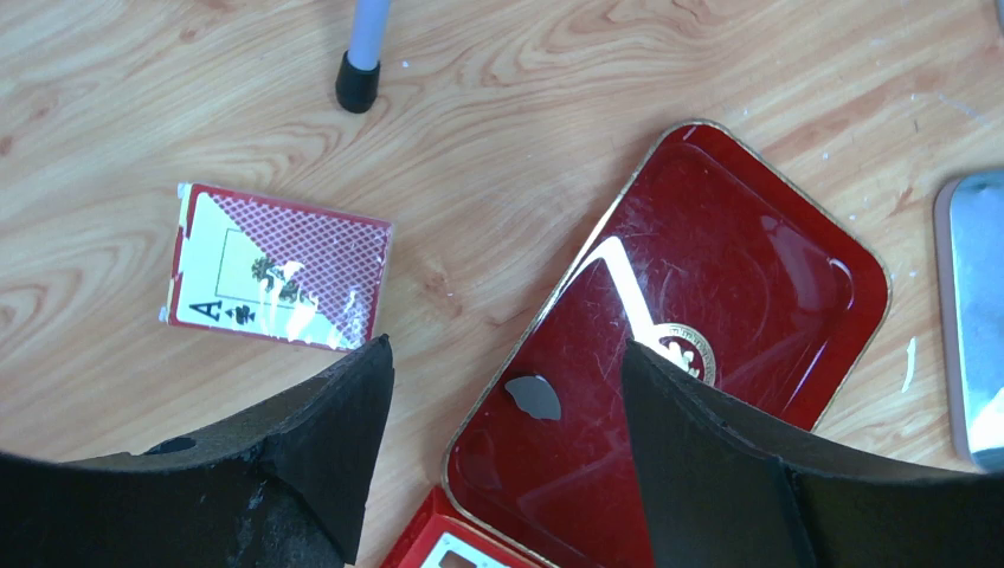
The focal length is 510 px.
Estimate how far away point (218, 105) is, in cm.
24.6
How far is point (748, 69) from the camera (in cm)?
28.8
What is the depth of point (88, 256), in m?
0.24
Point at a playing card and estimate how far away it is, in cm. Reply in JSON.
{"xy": [281, 260], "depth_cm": 23.4}
